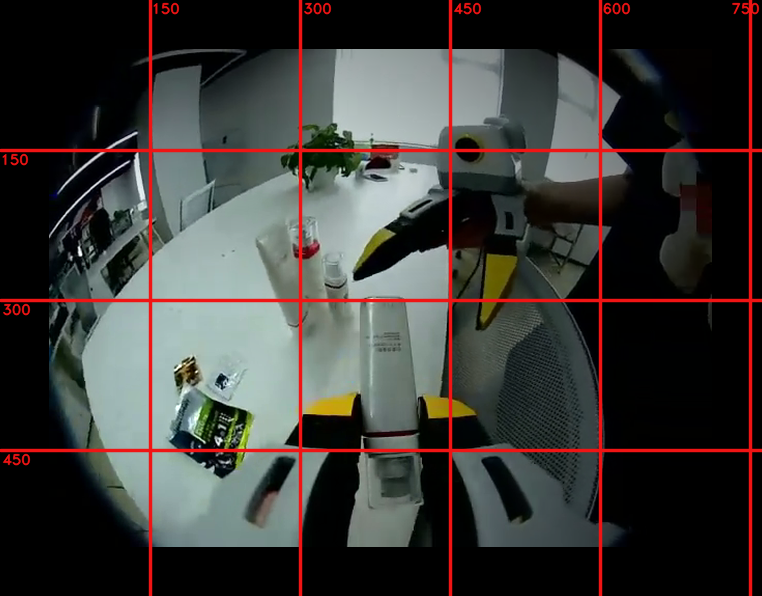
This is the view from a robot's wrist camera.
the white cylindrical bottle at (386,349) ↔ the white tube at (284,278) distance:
7.9 inches
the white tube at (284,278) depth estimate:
10.1 inches
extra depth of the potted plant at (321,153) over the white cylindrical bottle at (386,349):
26.5 inches
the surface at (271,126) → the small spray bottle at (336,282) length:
115.6 inches
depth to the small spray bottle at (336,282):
11.9 inches
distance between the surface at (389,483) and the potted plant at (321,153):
41.5 inches
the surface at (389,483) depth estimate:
2.9 inches
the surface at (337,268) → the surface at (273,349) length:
6.8 inches
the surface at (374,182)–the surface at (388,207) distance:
15.6 inches
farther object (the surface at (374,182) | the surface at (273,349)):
The surface at (374,182)
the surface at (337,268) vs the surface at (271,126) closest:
The surface at (337,268)
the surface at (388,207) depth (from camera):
30.3 inches
